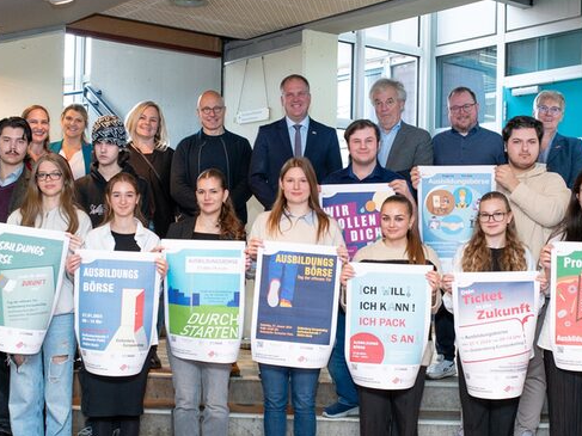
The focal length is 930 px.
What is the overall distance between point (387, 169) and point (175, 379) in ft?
5.75

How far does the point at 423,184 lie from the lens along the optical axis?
5184 millimetres

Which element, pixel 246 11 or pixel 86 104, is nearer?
pixel 246 11

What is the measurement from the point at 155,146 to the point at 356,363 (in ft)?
6.79

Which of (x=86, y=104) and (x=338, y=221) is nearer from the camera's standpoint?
(x=338, y=221)

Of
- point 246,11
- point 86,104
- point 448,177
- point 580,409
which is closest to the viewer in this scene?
point 580,409

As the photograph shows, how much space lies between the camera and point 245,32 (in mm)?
7953

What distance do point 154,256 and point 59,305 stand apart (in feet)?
1.90

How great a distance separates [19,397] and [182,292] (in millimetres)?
990

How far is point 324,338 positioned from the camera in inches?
179

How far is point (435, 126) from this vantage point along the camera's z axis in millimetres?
10817

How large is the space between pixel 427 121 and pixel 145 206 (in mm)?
6080

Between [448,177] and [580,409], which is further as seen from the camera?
[448,177]

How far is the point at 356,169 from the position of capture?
5.24 meters

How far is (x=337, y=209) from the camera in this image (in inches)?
205

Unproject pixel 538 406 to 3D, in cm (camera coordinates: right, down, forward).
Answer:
(127, 97, 469)

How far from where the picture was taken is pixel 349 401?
17.1 feet

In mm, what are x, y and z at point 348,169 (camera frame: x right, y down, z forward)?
(327, -279, 5274)

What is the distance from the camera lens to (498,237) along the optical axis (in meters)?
4.52

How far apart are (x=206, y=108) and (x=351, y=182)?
1.08 meters

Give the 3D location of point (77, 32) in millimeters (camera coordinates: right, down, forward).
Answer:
(-1699, -1472, 7479)

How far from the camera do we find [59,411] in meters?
4.71

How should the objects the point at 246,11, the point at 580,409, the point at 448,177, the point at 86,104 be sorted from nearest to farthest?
1. the point at 580,409
2. the point at 448,177
3. the point at 246,11
4. the point at 86,104
